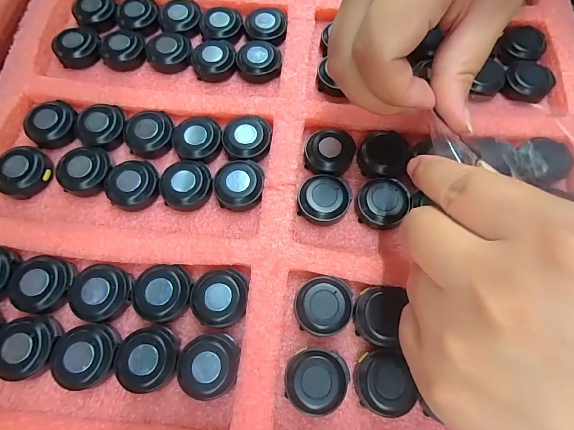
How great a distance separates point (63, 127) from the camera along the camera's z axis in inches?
8.43

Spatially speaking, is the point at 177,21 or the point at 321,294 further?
the point at 177,21

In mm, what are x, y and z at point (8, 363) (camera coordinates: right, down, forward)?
(-133, 71, 166)

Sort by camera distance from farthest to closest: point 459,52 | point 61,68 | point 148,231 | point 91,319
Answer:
point 61,68
point 148,231
point 91,319
point 459,52

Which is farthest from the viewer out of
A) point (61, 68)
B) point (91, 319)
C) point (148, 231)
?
point (61, 68)

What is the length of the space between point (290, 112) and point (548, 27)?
0.193 metres

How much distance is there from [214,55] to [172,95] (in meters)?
0.041

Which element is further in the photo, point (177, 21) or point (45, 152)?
point (177, 21)

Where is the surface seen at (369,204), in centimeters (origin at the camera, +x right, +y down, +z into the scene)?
(4.7, -0.6, 20.0)

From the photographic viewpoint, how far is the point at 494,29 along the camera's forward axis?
149mm

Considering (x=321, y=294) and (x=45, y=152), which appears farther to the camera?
(x=45, y=152)

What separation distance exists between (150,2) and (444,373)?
29.2 centimetres

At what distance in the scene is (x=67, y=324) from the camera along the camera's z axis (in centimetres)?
18.3

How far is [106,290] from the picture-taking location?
17.9cm

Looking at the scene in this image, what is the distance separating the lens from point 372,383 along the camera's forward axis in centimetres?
16.6

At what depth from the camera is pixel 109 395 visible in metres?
0.172

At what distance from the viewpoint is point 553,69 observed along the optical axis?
0.234m

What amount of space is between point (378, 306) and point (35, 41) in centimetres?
27.7

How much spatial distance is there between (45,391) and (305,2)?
28.7 cm

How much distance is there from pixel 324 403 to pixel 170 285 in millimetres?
95

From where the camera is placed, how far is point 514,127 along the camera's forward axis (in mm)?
213

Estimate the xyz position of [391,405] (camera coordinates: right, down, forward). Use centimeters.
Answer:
(4.8, 8.8, 16.1)

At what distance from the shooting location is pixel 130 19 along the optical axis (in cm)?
24.7
